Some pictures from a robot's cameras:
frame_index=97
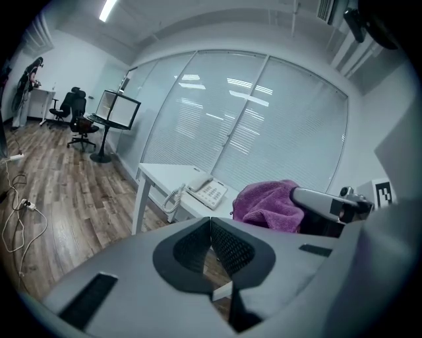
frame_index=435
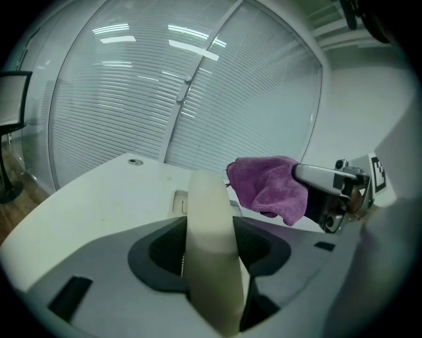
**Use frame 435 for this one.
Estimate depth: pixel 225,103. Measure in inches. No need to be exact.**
19

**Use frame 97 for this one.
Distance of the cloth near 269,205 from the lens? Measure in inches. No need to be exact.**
5

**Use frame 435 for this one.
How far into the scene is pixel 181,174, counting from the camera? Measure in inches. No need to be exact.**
18

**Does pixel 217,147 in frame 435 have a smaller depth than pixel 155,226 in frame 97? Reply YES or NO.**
YES.

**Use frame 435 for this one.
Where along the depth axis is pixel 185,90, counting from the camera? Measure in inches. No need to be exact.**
16

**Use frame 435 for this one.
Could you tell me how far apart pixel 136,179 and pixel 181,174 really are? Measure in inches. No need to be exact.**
8

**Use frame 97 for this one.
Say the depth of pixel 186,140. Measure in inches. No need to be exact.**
43

